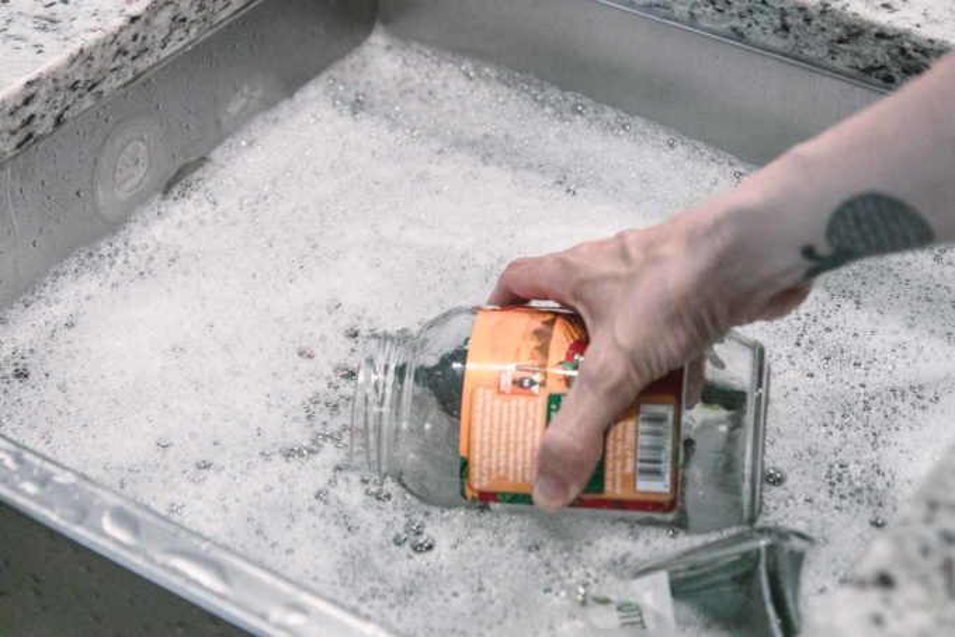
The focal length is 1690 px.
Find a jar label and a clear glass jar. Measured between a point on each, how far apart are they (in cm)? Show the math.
Jar label: at (530, 403), depth ≈ 62.1 cm
Clear glass jar: at (436, 397), depth ≈ 67.0 cm
Offset in the image plane ≈ 3.6 cm
Depth offset = 67.0 - 62.1 = 4.9 cm
Straight-line distance = √(offset in the image plane² + depth offset²) = √(3.6² + 4.9²) = 6.1 cm
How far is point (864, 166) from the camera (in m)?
0.584
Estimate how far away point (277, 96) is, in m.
0.903
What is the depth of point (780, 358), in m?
0.775
